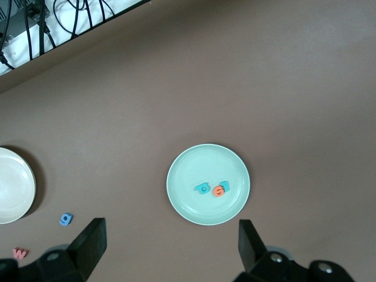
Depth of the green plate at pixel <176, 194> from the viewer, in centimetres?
Measured from the camera, the green plate at pixel <176, 194> is 56.3cm away.
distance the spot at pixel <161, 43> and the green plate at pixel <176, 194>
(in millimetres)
A straight line from the spot at pixel <161, 43> to the green plate at pixel <176, 194> would be 369mm long.
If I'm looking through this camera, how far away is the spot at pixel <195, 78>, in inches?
In camera coordinates, the spot at pixel <195, 78> has a depth of 21.7in.
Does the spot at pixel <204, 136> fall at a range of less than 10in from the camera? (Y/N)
N
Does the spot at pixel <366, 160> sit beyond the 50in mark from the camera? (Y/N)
N
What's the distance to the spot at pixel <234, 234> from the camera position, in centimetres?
Seen from the camera, the spot at pixel <234, 234> lies at a depth of 57.5cm.
